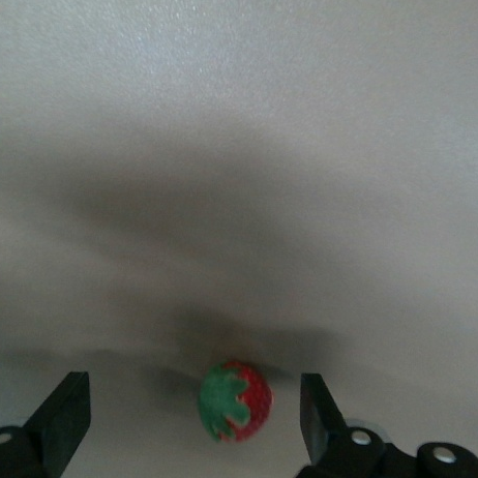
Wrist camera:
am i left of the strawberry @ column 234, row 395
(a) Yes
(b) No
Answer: (a)
